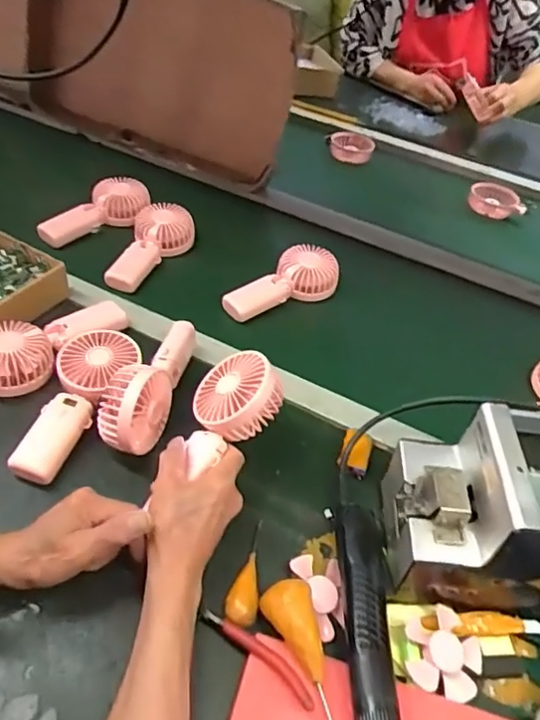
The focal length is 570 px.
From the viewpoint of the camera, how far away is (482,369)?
0.92 meters

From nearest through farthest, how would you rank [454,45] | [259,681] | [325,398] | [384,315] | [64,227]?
[259,681], [325,398], [64,227], [384,315], [454,45]

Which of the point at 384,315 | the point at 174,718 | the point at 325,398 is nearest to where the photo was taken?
the point at 174,718

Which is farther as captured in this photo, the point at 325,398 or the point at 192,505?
the point at 325,398

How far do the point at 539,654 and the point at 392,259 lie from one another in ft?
1.98

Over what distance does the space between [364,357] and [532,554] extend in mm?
575

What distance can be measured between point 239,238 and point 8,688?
2.272 feet

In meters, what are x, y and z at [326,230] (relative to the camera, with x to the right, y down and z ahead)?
(0.094, -0.216, 0.949)

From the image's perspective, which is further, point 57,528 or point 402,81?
point 402,81

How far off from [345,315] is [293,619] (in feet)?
1.97

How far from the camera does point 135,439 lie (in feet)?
1.81

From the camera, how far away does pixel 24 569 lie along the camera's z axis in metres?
0.45

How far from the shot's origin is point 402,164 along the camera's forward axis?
1.13 meters

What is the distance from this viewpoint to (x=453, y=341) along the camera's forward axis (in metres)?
0.94

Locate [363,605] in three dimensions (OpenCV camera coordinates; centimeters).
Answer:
(7.7, 20.3, 47.5)

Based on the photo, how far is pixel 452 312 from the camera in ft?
3.04

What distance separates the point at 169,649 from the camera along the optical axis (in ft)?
1.39

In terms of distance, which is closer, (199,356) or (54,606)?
(54,606)

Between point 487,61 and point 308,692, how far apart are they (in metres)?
1.45

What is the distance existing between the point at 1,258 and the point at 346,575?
0.57m

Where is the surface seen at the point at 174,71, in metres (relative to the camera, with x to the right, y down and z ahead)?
(-0.202, -0.612, 1.206)

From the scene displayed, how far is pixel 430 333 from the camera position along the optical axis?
95.1 centimetres

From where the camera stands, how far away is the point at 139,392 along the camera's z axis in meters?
0.54
